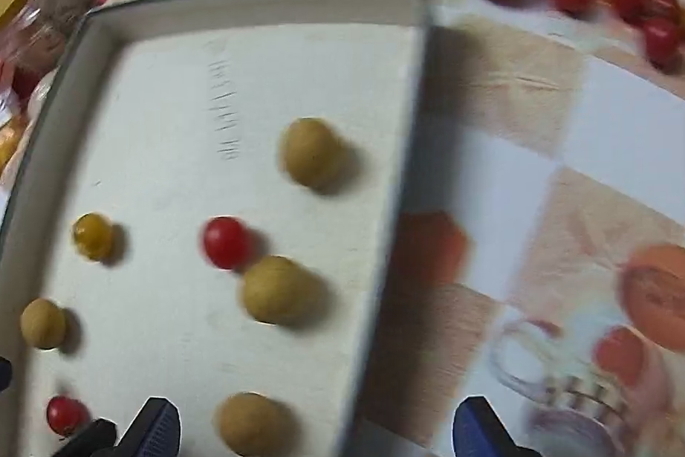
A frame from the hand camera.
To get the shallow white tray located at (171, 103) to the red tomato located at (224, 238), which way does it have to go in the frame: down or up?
down
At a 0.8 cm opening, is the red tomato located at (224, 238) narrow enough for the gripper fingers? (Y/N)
N
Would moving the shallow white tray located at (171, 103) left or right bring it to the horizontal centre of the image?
right
